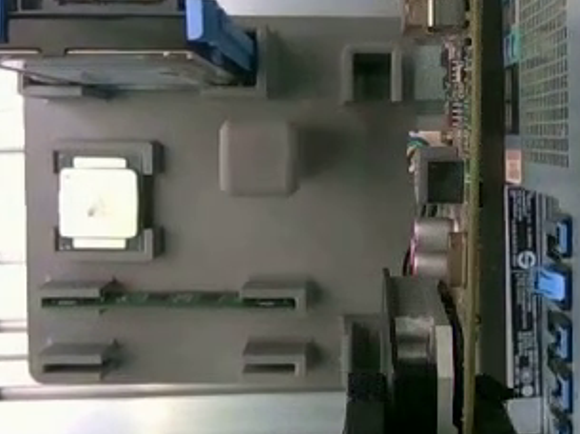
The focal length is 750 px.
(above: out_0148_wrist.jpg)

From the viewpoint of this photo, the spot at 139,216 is forty-two centimetres away.
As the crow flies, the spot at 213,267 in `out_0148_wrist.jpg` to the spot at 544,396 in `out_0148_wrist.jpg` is nineteen centimetres.
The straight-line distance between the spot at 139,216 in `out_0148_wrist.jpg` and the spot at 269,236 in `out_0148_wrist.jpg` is seven centimetres.
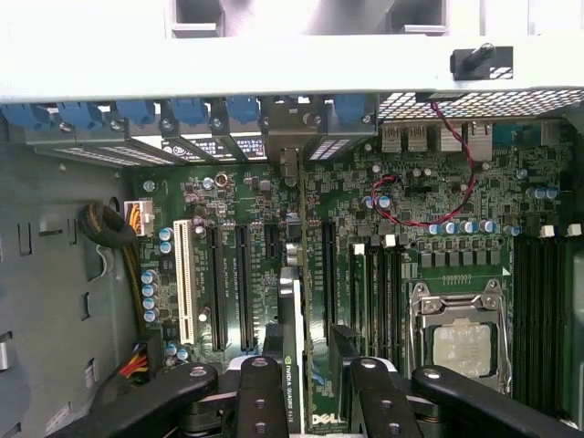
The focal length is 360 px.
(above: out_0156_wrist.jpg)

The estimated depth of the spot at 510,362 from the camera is twenty-seven centimetres.
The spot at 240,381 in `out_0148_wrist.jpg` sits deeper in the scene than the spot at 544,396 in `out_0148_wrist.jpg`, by eight centimetres.
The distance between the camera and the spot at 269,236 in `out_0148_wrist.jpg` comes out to forty-three centimetres.
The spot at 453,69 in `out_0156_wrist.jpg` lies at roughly eleven centimetres from the camera.
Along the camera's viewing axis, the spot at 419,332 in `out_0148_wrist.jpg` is fourteen centimetres out.
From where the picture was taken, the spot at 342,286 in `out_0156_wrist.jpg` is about twenty-six centimetres away.
